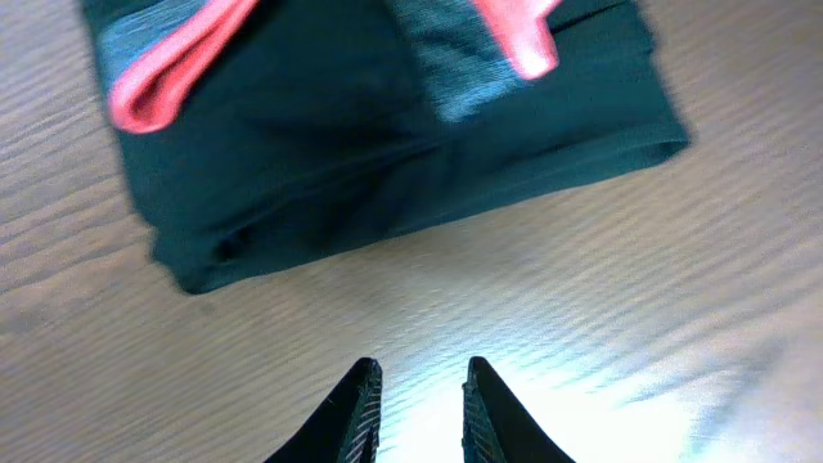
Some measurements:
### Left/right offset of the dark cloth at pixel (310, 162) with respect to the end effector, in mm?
42 millimeters to the left

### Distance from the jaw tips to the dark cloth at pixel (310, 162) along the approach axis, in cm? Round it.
10 centimeters

